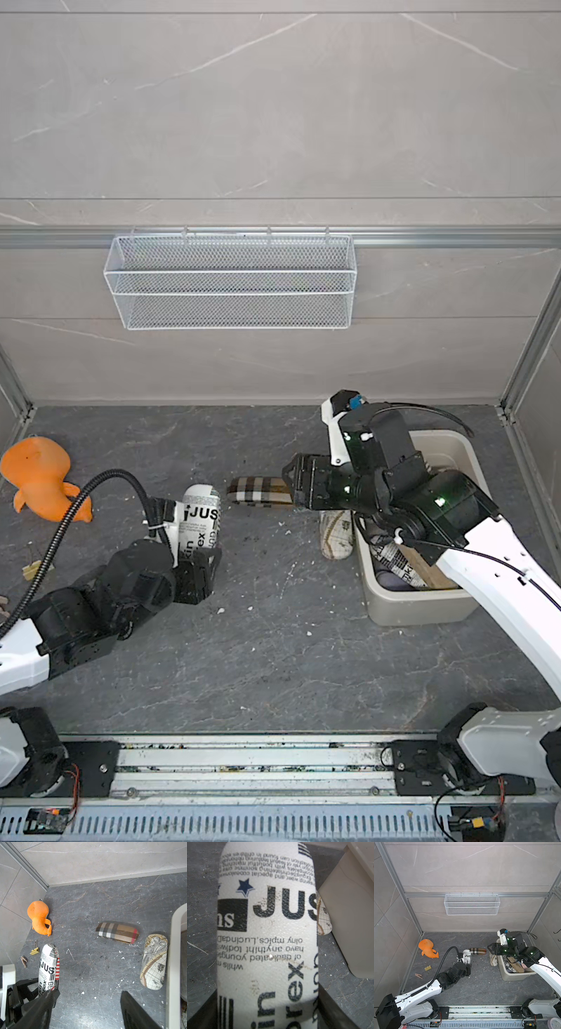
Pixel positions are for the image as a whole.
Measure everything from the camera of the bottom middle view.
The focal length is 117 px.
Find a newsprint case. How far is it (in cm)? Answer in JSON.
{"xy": [266, 921], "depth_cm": 6.1}
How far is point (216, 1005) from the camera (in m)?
0.071
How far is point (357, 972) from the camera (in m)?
0.301
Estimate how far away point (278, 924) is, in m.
0.062
